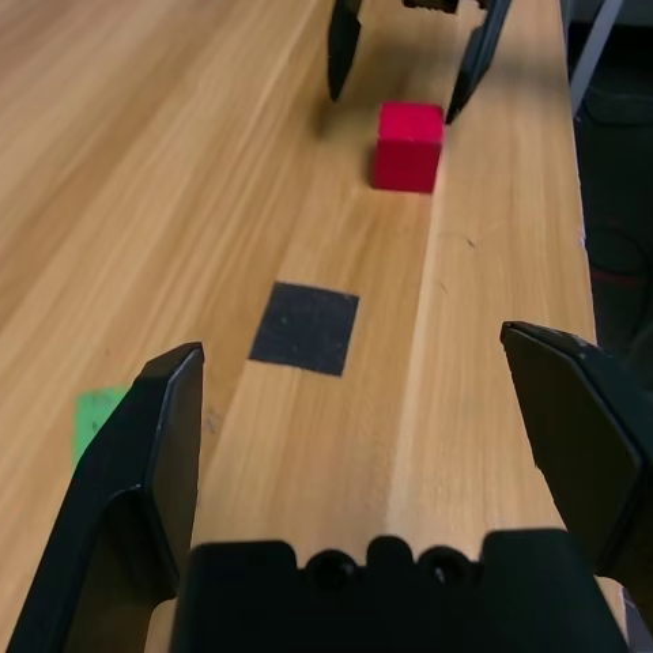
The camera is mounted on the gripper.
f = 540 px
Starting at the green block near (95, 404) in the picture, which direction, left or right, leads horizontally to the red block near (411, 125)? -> right
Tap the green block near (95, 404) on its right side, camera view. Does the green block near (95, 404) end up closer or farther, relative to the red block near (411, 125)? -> farther
